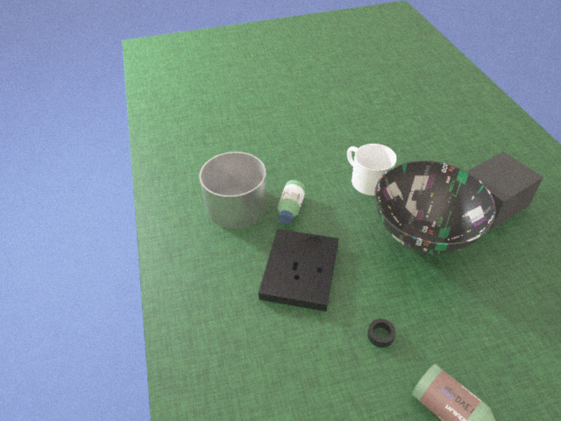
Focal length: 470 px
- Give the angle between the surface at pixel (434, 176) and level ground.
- 66°
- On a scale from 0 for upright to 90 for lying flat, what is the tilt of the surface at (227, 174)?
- 1°
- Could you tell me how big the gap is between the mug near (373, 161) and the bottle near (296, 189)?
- 11.9 centimeters
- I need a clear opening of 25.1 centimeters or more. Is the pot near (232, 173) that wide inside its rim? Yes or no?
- no
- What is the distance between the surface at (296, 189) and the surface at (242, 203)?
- 13.8 centimeters
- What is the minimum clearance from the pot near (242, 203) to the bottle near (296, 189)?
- 2.9 centimeters
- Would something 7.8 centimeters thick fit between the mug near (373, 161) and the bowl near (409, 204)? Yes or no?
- no
